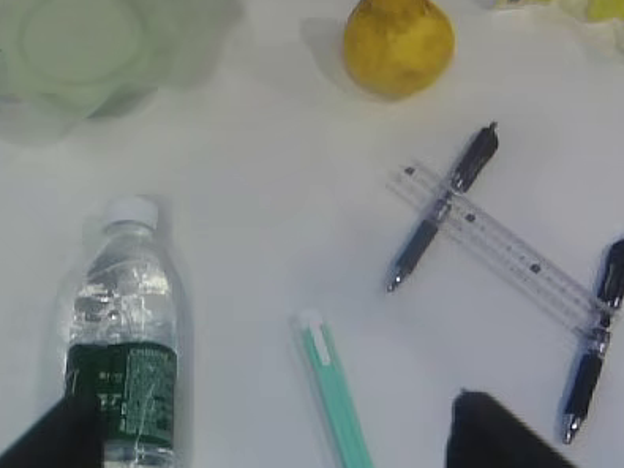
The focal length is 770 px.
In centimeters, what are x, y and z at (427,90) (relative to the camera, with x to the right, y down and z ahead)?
(8.1, -10.1, 55.9)

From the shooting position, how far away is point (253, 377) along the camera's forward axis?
1.499 feet

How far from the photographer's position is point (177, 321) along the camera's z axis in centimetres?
46.9

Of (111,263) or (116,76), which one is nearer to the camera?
(111,263)

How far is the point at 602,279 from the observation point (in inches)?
19.66

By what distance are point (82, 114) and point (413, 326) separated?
0.263m

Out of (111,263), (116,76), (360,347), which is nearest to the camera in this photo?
(111,263)

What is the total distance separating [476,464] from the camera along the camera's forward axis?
106mm

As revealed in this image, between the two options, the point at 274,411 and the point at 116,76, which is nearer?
the point at 274,411

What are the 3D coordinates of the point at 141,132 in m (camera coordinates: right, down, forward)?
(-0.117, -0.070, 0.529)

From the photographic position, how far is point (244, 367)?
0.459 metres

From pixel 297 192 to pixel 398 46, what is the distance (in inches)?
4.46

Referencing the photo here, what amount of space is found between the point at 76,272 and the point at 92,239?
2.5 cm

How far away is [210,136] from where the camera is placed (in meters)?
0.530

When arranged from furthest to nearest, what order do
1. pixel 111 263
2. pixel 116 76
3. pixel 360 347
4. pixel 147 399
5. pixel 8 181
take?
pixel 116 76 > pixel 8 181 > pixel 360 347 > pixel 111 263 > pixel 147 399

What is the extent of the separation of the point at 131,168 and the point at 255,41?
136mm

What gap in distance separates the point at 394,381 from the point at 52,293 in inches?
8.47

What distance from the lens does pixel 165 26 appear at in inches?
22.20

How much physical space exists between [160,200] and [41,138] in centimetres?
9.6

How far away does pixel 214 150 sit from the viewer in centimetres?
52.6

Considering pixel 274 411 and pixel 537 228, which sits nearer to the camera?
pixel 274 411

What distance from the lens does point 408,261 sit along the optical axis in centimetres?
48.9

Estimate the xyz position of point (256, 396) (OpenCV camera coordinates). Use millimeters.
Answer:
(-32, 95, 452)
